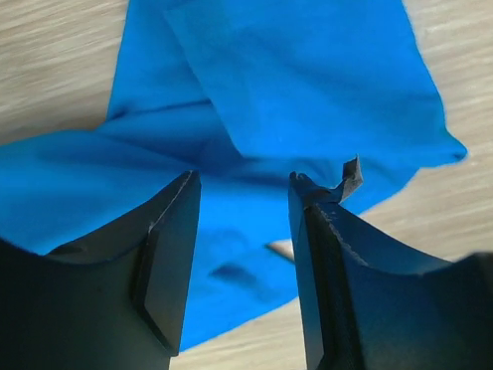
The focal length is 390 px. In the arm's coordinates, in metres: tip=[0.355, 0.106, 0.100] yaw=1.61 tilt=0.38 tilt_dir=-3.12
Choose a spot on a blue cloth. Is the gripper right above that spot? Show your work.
Blue cloth: at (269, 58)
Going straight down, the gripper lands at: (243, 125)
Offset right in the picture ≈ 0.012 m
Offset up in the picture ≈ 0.032 m
Picture right, in the arm's axes = (cos(yaw), sin(yaw)) = (cos(1.61), sin(1.61)) = (-0.039, 0.999)
Picture up, in the arm's axes = (-sin(yaw), cos(yaw)) = (-0.999, -0.039)
Move = offset right · picture right + offset up · picture up = 0.012 · (-0.039, 0.999) + 0.032 · (-0.999, -0.039) = (-0.032, 0.011) m
New position = tip + move = (0.355, 0.106) + (-0.032, 0.011) = (0.323, 0.117) m
Distance to move = √((-0.032)² + 0.011²) = 0.034 m
Lined up (within 0.02 m)? 0.034 ≥ 0.02, so no
